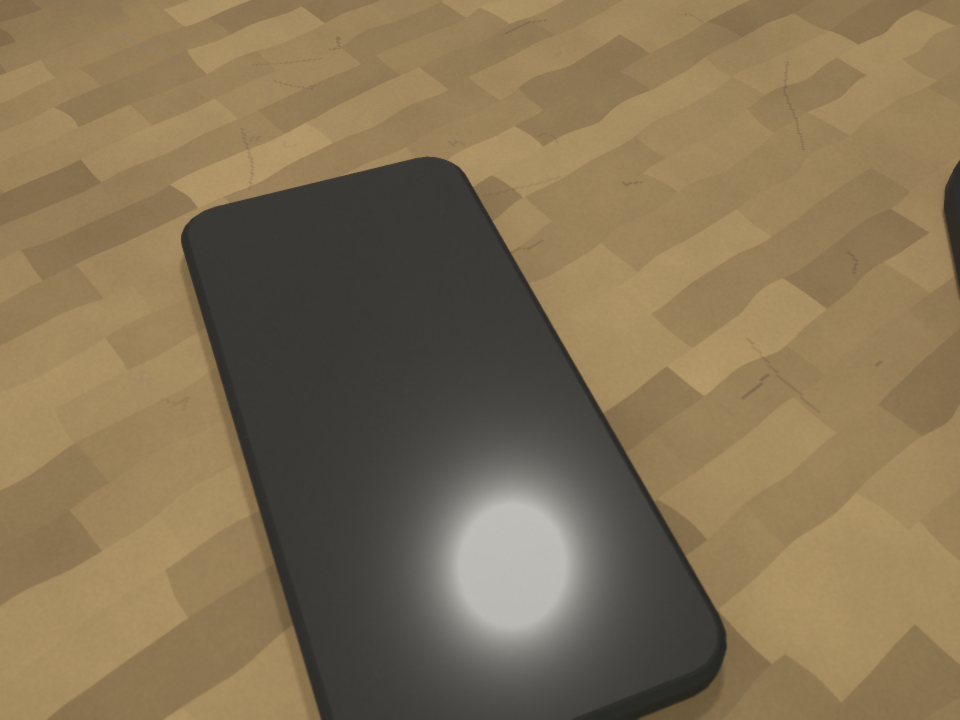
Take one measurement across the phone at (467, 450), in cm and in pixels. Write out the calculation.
Real size ≈ 7.0 cm
Edge pixels: (260, 511), (601, 411)
Size in the image = √((601 − 260)² + (511 − 411)²) = 355 px
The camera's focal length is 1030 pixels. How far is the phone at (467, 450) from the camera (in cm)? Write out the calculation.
Distance = focal length × real size ÷ size in the image = 1030 × 7.0 ÷ 355 = 20.3 cm
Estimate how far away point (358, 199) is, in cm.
24.9
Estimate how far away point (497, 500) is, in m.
0.196
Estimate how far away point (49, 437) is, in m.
0.214
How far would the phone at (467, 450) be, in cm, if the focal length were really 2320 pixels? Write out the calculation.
Distance = focal length × real size ÷ size in the image = 2320 × 7.0 ÷ 355 = 45.7 cm
